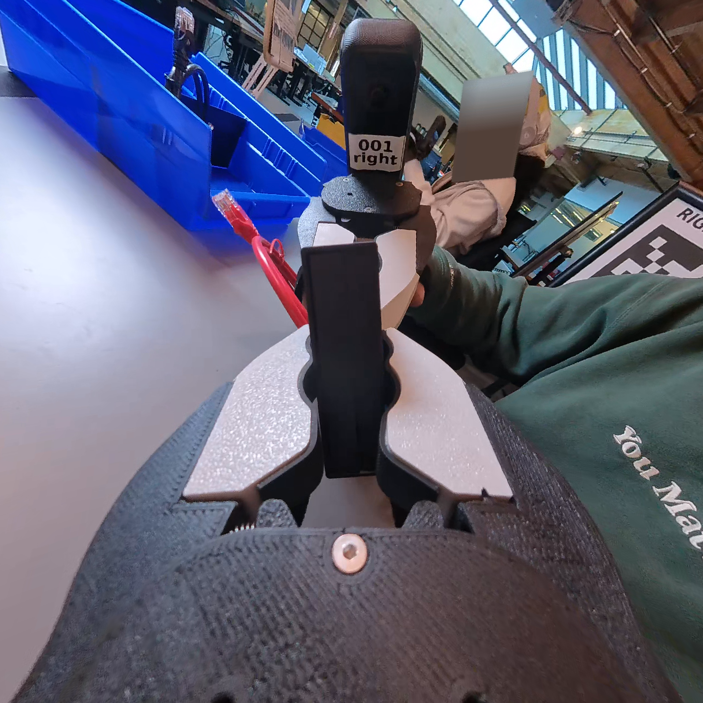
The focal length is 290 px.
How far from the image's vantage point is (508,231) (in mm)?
1086

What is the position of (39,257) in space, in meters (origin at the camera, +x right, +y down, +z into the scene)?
(-0.210, -0.063, 0.198)

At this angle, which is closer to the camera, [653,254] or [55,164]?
[55,164]

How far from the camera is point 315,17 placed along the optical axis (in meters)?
4.98

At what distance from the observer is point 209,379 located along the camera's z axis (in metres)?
0.21

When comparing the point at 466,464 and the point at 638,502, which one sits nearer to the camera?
the point at 466,464

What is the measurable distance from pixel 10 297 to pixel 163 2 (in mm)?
3799

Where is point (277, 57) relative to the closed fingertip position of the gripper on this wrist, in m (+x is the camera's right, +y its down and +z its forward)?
(-0.218, -0.861, 0.728)

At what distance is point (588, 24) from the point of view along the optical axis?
137.61 inches

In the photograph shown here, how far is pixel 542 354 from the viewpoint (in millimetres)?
391

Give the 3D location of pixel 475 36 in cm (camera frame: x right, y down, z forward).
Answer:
(203.0, -516.9, 484.5)

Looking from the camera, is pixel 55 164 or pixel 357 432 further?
pixel 55 164

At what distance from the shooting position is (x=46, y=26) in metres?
0.27

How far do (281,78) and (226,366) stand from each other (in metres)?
6.64

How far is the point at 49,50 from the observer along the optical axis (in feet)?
0.91

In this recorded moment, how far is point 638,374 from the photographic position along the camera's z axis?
28.8 centimetres

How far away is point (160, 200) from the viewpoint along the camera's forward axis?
30.2 cm

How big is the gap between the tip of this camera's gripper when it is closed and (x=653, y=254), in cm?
80.4

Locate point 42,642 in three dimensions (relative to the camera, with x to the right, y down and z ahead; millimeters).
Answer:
(-110, 104, 105)

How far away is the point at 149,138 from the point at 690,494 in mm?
527

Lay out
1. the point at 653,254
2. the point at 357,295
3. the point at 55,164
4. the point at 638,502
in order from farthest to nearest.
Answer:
the point at 653,254 → the point at 55,164 → the point at 638,502 → the point at 357,295

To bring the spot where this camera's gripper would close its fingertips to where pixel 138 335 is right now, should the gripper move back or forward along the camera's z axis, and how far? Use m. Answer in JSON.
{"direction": "forward", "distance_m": 0.058}

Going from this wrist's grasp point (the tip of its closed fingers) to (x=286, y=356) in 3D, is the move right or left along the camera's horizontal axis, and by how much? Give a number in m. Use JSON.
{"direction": "left", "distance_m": 0.023}

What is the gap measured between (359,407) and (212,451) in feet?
0.17

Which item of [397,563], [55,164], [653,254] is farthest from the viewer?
[653,254]

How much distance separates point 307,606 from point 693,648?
281mm

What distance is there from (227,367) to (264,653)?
206mm
